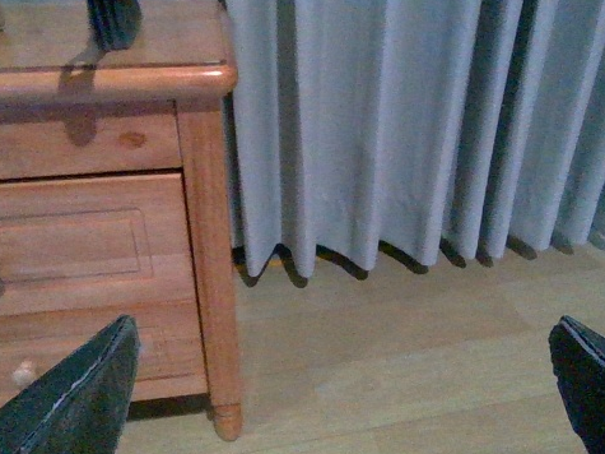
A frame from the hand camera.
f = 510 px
**Of point (441,385) and point (27,177), is the latter farther from the camera? Yes or no?**
no

**Could you work out the distance between point (355,249) and point (441,385)?**
28cm

**Depth-wise, point (575,403) or point (8,214): which comes first?**
point (575,403)

**Depth reading at point (422,38)?**
78cm

**I'd like the distance from the camera to point (473,8).**
75cm

**How far off is point (355,249) from whoever took this picture?**
95cm

**Find the real distance, not the image one, between point (422,38) and point (27,177).**
60cm

**Quick check: how far is point (473,8) from point (575,403)?**
77cm

